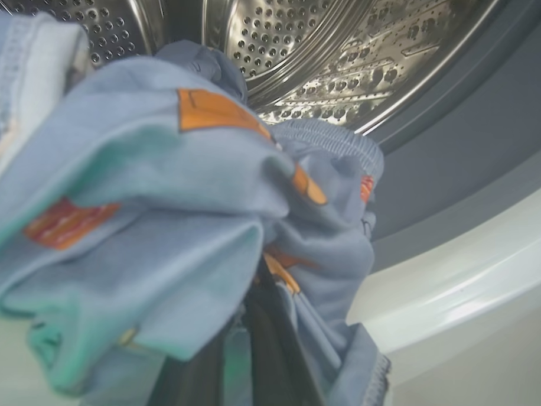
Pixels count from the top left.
<question>How far away from the viewer does point (104, 49) sit, in inches? Return JSON.</question>
<answer>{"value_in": 13.4}</answer>
<question>Along the viewing direction, how far away is point (408, 246), in inches? Return JSON.</question>
<answer>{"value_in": 5.4}</answer>
<question>Point (506, 137) and point (385, 140): which is further from the camera? Return JSON.</question>
<answer>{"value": "point (385, 140)"}</answer>
<question>I need to know which of point (467, 139) and point (518, 242) is farther from the camera. Return JSON.</question>
<answer>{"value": "point (518, 242)"}</answer>
<question>How far from the camera would you say point (469, 246) is, in inches? Return JSON.</question>
<answer>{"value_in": 6.4}</answer>
